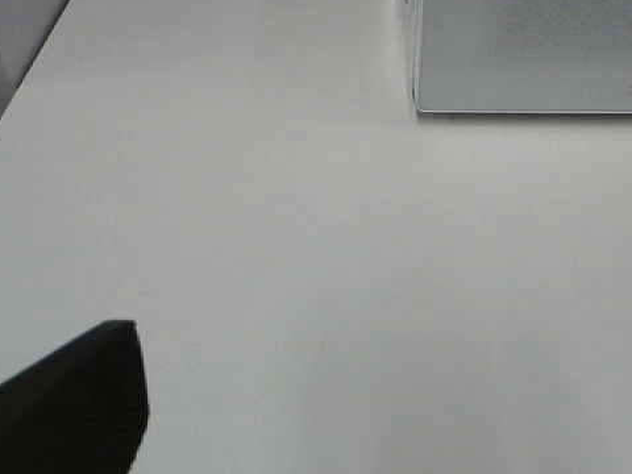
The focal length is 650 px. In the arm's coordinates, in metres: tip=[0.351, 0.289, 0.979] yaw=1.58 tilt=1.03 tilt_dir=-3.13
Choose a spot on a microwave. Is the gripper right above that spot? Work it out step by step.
Microwave: pixel (545, 11)
Spot straight below the gripper: below the image
Gap right in the image ≈ 0.094 m
Gap up in the image ≈ 0.315 m
Image right, in the arm's axes = (cos(yaw), sin(yaw)) = (cos(1.58), sin(1.58)) = (-0.009, 1.000)
Image up, in the arm's axes = (-sin(yaw), cos(yaw)) = (-1.000, -0.009)
Move = gap right × image right + gap up × image up = 0.094 × (-0.009, 1.000) + 0.315 × (-1.000, -0.009) = (-0.316, 0.091) m
Target = tip + move = (0.351, 0.289) + (-0.316, 0.091) = (0.035, 0.380) m
Distance to move = √((-0.316)² + 0.091²) = 0.329 m
Lined up (within 0.02 m)? 0.329 ≥ 0.02, so no
